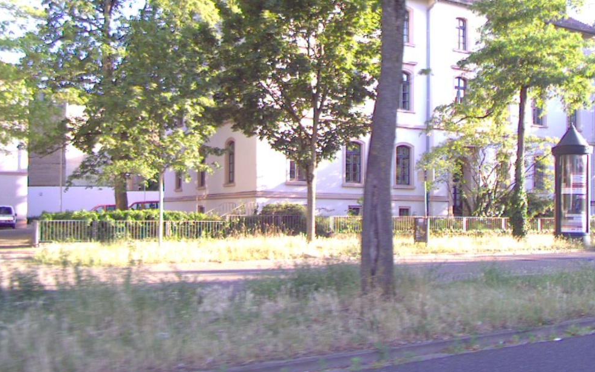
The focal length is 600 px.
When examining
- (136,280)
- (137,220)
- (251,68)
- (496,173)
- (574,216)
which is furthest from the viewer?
(496,173)

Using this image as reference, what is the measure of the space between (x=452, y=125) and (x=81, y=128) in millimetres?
19441

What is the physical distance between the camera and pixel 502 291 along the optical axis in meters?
8.17

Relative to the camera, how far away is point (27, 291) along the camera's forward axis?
610cm

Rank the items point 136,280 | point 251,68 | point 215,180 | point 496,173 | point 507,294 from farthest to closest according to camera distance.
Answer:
point 215,180, point 496,173, point 251,68, point 507,294, point 136,280

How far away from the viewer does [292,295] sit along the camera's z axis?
723cm

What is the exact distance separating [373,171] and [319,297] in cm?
156

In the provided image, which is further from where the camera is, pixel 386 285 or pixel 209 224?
pixel 209 224

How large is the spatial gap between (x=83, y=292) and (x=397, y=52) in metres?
4.38

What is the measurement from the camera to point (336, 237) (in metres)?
22.7

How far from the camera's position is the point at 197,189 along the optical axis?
122 ft

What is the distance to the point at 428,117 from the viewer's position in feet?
93.9

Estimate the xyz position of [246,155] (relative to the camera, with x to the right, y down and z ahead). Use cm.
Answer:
(-264, -148, 3070)

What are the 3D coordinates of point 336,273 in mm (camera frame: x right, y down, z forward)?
(525, 1171, 8278)

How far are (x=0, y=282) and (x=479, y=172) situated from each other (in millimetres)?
28802

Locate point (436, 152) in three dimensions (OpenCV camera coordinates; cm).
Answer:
(804, -189, 3516)

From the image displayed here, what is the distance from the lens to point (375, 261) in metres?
6.92

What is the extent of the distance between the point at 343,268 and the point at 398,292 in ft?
4.39

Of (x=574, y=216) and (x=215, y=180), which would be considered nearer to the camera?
(x=574, y=216)

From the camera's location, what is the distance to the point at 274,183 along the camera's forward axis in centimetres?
3046

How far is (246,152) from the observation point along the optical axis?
30.7 meters

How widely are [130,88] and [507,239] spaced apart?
644 inches

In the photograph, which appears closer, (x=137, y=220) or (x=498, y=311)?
(x=498, y=311)
